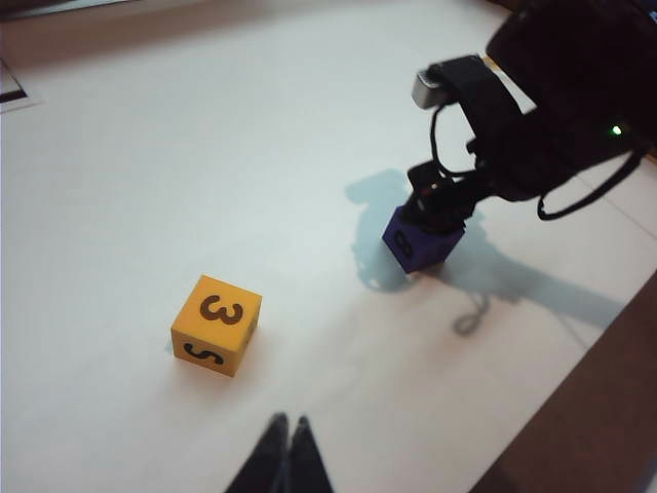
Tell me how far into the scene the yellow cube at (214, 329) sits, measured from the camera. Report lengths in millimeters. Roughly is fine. About 344 millimeters
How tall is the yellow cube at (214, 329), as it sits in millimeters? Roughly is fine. About 51 millimeters
